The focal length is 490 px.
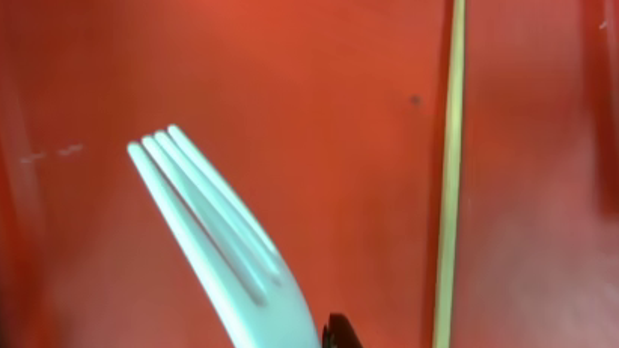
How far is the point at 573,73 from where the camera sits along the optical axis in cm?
22.4

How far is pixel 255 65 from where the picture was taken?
20.3 centimetres

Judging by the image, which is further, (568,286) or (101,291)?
(568,286)

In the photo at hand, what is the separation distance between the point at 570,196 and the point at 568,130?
31 millimetres

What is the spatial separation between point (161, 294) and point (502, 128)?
16.6 cm

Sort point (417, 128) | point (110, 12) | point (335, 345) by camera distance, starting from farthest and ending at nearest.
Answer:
point (417, 128), point (110, 12), point (335, 345)

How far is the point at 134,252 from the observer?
202 mm

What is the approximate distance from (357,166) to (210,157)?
6.3 cm

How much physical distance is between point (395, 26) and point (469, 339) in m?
0.146

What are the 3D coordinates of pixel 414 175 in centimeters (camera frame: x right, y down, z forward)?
(4.6, 0.1, 21.6)

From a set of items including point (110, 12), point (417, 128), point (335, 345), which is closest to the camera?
point (335, 345)

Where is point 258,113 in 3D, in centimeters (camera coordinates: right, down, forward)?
(-2.1, -2.5, 20.4)

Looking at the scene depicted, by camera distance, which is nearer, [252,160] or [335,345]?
[335,345]

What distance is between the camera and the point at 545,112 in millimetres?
223

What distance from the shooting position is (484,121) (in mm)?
219

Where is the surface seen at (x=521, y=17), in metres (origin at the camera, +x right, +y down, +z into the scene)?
(0.095, -0.070, 0.218)

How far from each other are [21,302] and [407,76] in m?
0.185

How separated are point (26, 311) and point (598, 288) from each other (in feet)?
0.842

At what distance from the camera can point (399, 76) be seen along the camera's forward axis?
0.212 metres

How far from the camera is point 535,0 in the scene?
0.218 meters

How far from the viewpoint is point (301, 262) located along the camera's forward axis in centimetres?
21.2

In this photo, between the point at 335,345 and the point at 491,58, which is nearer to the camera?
the point at 335,345

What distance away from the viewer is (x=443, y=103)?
0.215m
